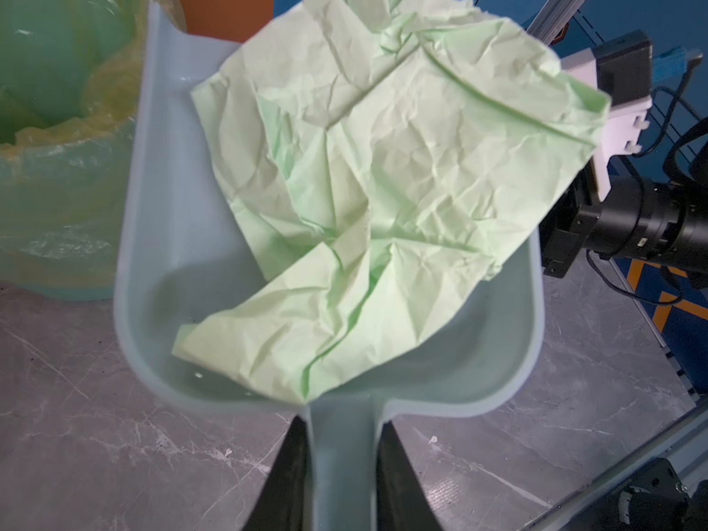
Operator: What distance is the large pale green sheet located at x=378, y=175 from the camera at in inches? A rough figure will do.
Robot: 4 inches, roughly.
Operator: Give the depth of pixel x=621, y=439 relative to the camera. (in inches) A rough figure will do.
Robot: Its depth is about 19 inches.
Operator: Work out how far pixel x=627, y=320 is from the camera's viewpoint. (in inches) A rough figure will do.
Robot: 22 inches or so.
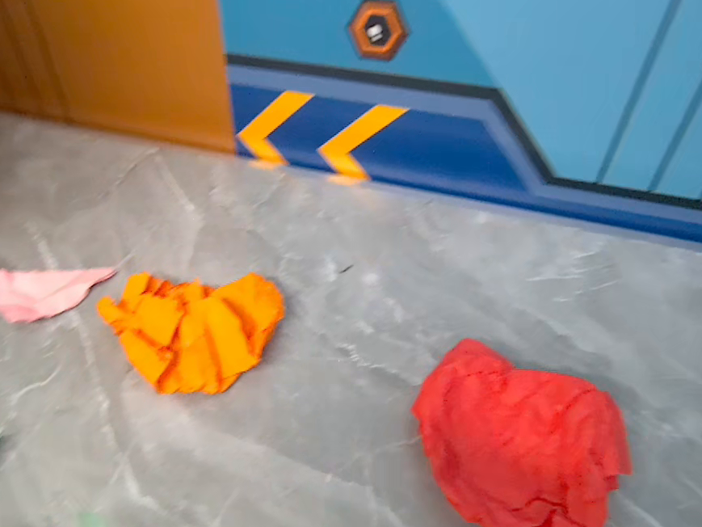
Operator: What distance is pixel x=399, y=2 from the camera at in inches? A rough figure will do.
Robot: 17 inches, roughly.
Operator: Give the depth of pixel x=682, y=62 relative to the camera. (in inches) A rough figure will do.
Robot: Its depth is about 16 inches.
Operator: Work out how far pixel x=615, y=158 is from the camera's viewpoint. (in inches) A rough figure will do.
Robot: 18 inches or so.
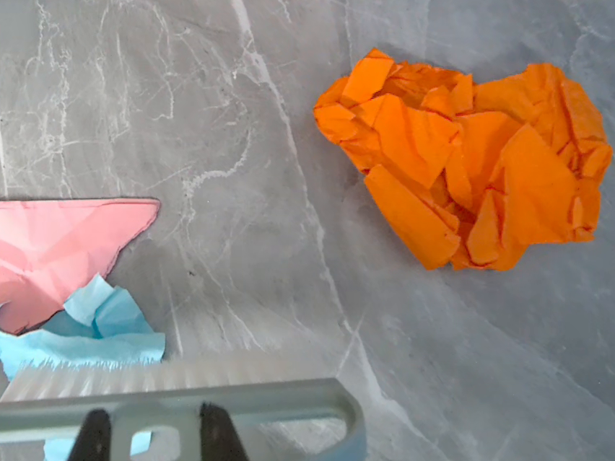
Operator: What distance is the pink scrap located at x=30, y=254 from the camera at in inches? A rough figure will do.
Robot: 8 inches, roughly.
Operator: Give the depth of pixel x=273, y=226 relative to the camera. (in inches) A rough figure will do.
Robot: Its depth is about 9 inches.
Operator: Work out how far the brush located at x=155, y=398 is from the camera's viewpoint. (in inches) A rough figure will do.
Robot: 4 inches or so.
